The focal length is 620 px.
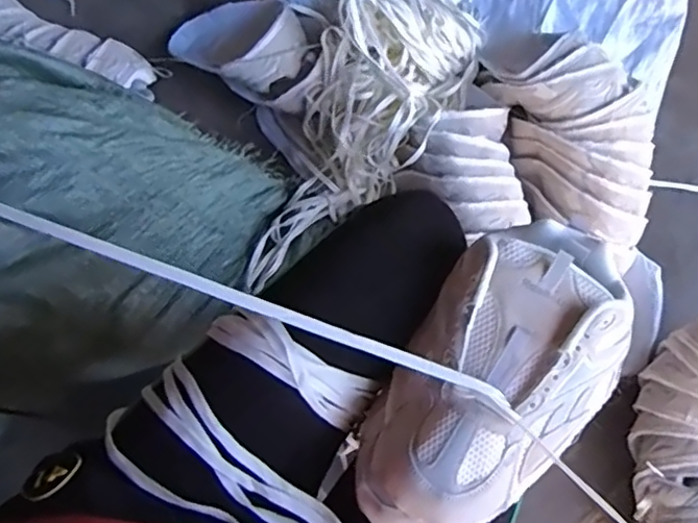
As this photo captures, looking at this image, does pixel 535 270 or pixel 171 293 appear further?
pixel 171 293

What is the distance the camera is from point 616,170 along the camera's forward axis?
85.5 cm

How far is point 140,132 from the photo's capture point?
2.730 feet

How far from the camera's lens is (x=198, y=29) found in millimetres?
1079

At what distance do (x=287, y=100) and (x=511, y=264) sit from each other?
0.63 m

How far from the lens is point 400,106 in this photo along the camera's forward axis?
0.89 metres

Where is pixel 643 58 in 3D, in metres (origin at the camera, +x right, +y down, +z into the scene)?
(0.517, -0.356, 1.076)

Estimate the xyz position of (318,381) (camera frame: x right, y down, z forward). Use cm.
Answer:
(-2.1, 8.6, 44.6)

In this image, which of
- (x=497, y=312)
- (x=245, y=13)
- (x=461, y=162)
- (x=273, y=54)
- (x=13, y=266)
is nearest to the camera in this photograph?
(x=497, y=312)

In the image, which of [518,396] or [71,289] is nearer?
[518,396]

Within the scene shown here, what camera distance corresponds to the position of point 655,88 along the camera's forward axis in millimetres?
1069

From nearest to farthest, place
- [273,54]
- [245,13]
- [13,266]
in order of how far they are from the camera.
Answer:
1. [13,266]
2. [273,54]
3. [245,13]

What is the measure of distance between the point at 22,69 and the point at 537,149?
0.71 metres

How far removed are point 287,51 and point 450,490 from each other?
0.73m

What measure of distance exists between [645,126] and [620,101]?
0.05m

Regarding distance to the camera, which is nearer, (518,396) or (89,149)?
(518,396)

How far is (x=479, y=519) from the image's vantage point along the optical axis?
0.42m

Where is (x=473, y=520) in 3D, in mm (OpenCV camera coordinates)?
(85, 176, 420)

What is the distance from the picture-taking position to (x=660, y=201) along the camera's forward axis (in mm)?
994

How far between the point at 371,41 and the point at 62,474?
2.306 feet

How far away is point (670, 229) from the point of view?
1001 millimetres

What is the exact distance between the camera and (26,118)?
73.4cm

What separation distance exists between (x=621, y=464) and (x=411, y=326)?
2.198ft
